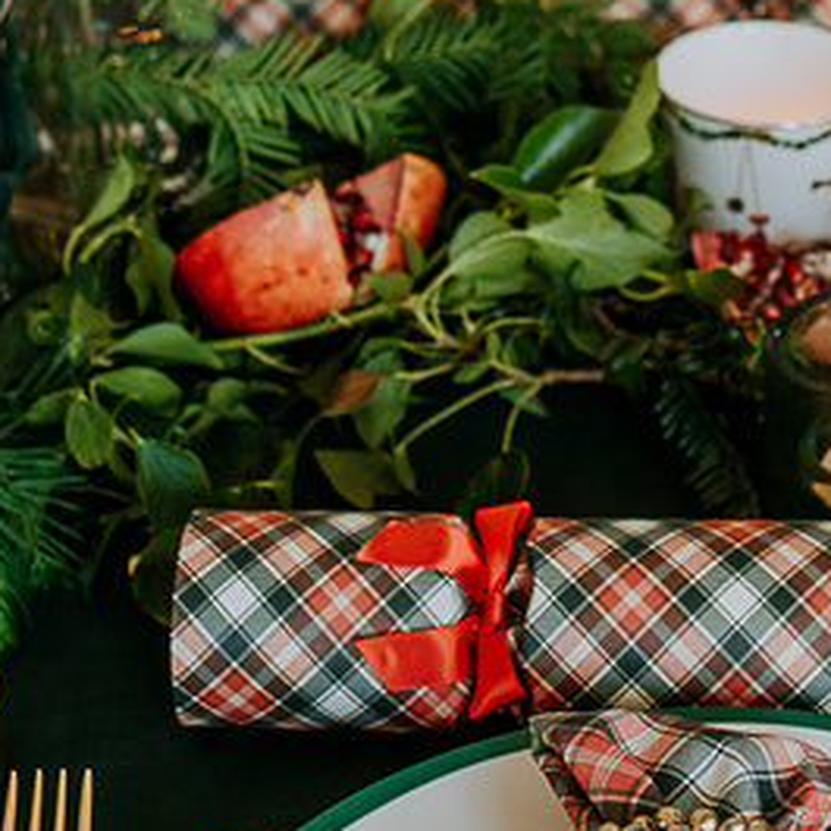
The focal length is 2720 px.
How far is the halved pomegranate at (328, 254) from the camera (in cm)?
89.9
